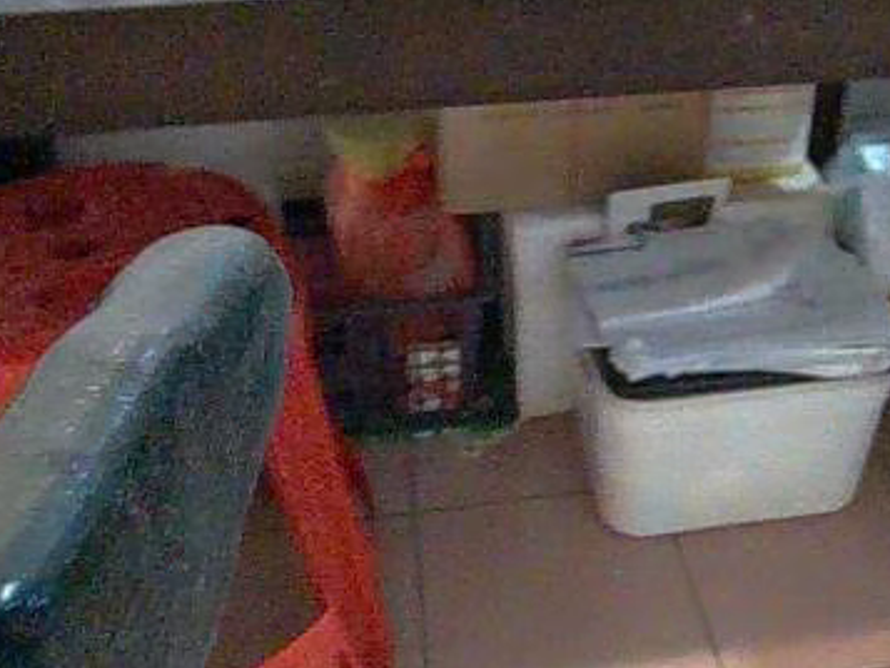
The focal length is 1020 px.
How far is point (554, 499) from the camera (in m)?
1.15
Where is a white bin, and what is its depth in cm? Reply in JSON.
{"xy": [746, 457], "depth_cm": 105.5}
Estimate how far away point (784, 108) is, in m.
1.17
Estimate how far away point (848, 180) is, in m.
1.19
